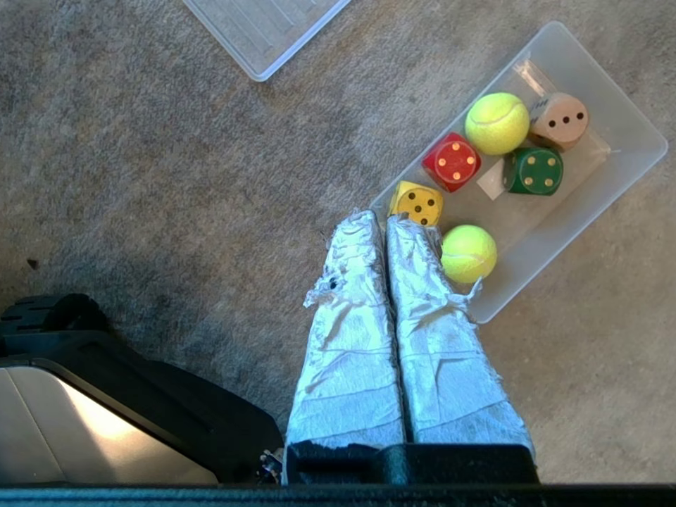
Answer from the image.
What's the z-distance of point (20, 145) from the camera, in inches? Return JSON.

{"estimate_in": 21.0}

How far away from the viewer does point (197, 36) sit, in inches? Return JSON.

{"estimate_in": 20.2}

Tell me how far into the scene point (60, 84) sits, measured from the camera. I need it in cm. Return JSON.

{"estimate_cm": 52.3}

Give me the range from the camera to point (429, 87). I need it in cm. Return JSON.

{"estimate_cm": 51.6}

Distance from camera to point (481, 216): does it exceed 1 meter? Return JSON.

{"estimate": false}

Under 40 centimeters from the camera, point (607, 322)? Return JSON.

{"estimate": false}

